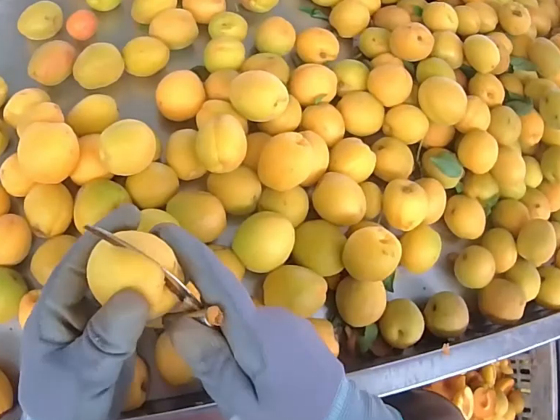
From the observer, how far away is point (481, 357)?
1.223 ft

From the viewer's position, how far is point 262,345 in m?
0.211

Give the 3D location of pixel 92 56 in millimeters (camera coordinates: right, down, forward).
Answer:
(-164, -150, 372)

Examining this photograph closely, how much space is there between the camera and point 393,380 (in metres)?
0.341

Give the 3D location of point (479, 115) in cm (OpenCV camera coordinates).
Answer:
(21.2, -11.0, 43.9)

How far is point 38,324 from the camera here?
0.678 feet

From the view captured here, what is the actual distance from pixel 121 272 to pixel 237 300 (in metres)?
0.059

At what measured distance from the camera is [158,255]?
0.211 m

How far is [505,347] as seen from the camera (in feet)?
1.252

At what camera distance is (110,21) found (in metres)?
0.457

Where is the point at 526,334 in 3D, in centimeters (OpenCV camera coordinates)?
(25.6, 11.1, 39.5)

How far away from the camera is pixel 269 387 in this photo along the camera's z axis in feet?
0.669

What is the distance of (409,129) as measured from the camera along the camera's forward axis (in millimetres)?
432
